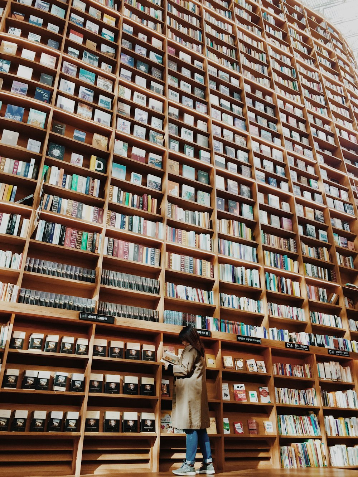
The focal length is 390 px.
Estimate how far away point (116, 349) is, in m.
3.676
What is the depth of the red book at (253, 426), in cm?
421.5
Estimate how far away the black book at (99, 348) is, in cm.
358.2
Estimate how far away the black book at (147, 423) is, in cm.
352.3
